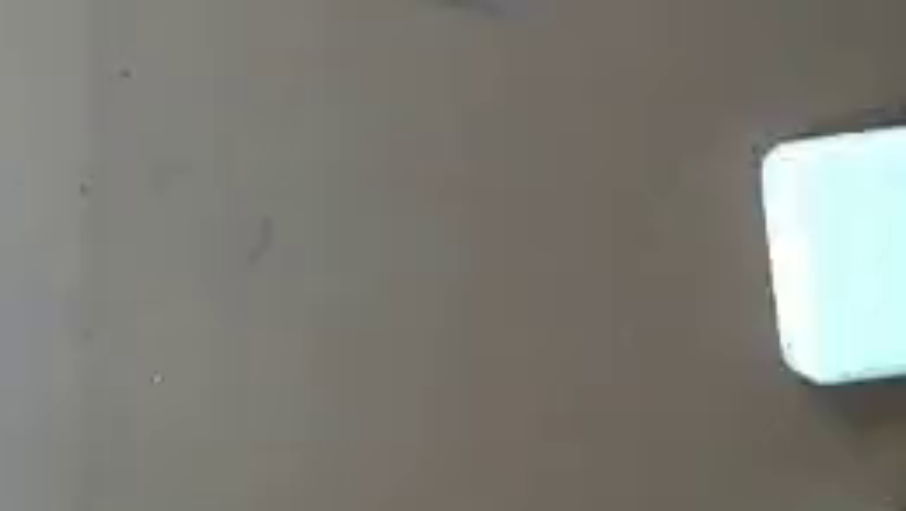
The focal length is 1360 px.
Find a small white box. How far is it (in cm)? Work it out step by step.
Pixel: (858, 232)
Edge pixels: (847, 133), (878, 379)
Span in the image = √((878 − 847)² + (379 − 133)²) = 248 px
True span ≈ 11.0 cm
Distance from the camera = focal length × true span ÷ span in the image = 1360 × 11.0 ÷ 248 = 60.3 cm
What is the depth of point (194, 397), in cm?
63.0
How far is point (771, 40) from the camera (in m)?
0.622
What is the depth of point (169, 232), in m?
0.627
